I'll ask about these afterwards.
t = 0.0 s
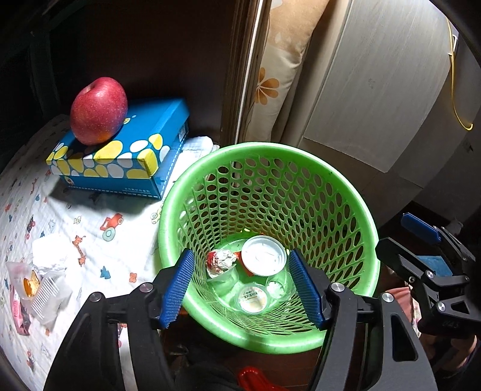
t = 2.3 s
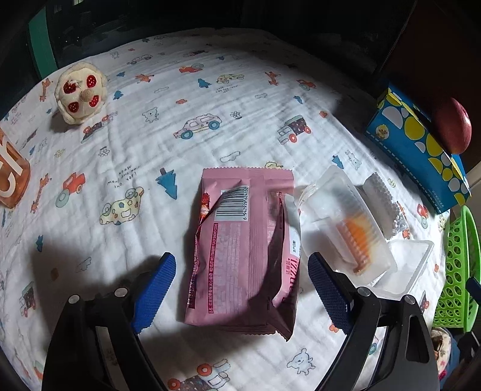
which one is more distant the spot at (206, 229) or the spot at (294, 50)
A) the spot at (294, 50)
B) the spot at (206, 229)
A
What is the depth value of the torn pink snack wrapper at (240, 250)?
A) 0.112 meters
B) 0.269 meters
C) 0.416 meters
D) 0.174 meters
A
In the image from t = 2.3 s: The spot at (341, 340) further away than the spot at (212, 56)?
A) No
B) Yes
A
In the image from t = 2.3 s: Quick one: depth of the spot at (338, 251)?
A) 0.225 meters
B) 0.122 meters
B
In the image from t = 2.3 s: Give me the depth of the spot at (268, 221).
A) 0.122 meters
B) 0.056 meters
A
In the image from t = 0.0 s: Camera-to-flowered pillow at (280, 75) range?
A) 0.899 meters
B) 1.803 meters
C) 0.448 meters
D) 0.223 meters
C
